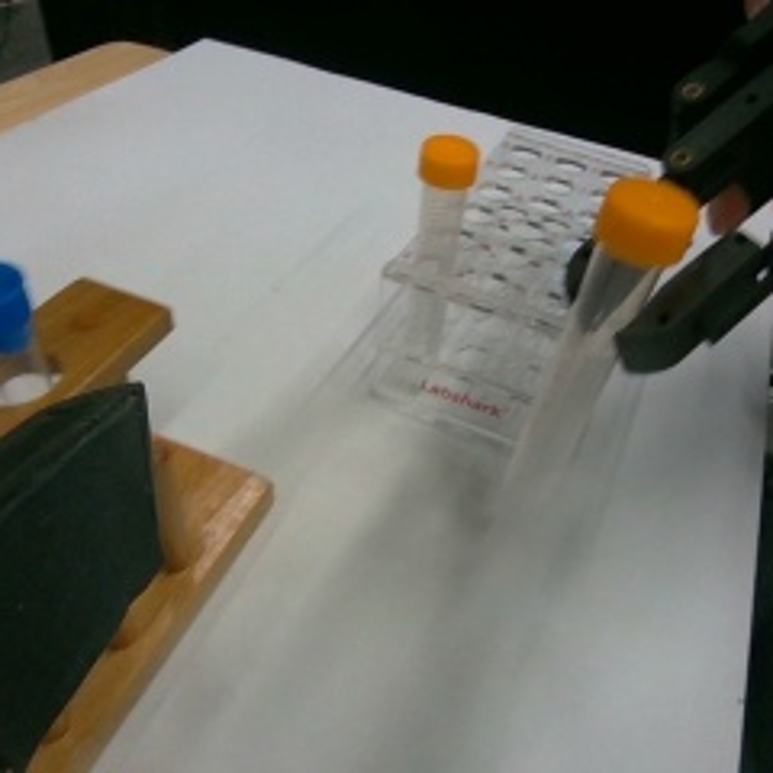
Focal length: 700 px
Query: Ignore everything else; how wide is the orange cap at (652, 210)?
Result: 1.9 centimetres
